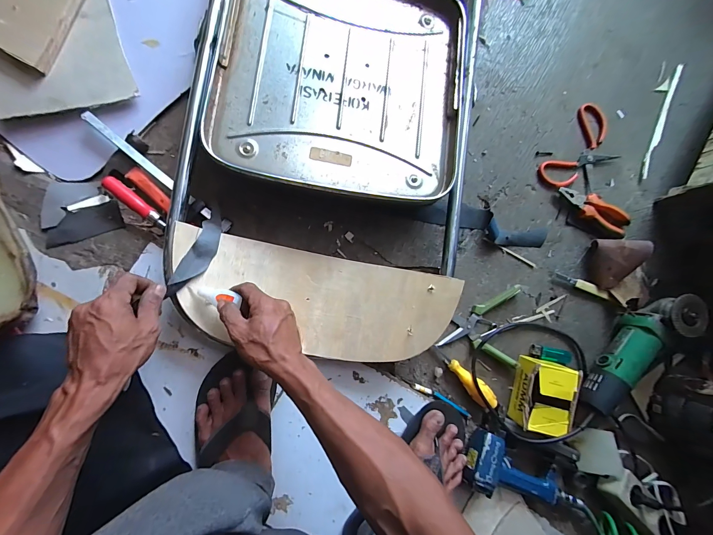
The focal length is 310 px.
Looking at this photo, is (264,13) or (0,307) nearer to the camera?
(0,307)

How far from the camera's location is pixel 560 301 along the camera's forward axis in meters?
0.585

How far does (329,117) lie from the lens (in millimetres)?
477

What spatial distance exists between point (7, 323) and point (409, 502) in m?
0.541

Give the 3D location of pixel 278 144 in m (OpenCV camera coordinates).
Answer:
(-0.115, -0.181, 0.462)

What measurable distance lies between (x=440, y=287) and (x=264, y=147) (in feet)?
1.102

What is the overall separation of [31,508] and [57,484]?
20 mm

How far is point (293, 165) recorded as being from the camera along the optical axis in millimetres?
461

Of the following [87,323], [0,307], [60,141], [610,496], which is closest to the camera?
[87,323]

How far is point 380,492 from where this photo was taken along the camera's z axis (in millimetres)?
299

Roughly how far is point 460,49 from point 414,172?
220 mm

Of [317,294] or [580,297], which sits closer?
[317,294]

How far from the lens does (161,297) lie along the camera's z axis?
38.8cm

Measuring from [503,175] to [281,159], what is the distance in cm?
39.7

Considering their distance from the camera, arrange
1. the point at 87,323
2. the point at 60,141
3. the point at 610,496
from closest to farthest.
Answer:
the point at 87,323 → the point at 60,141 → the point at 610,496

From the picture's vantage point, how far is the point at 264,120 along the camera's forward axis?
1.518 ft

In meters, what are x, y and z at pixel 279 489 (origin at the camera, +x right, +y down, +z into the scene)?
(-0.123, 0.354, 0.500)

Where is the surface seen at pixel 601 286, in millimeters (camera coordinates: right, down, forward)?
(451, 35, 576)

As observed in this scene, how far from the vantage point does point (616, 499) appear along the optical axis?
1.802 feet

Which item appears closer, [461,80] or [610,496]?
[461,80]

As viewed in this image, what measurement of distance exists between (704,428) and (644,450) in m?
0.195

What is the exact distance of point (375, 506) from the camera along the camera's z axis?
302mm

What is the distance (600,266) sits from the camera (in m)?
0.569
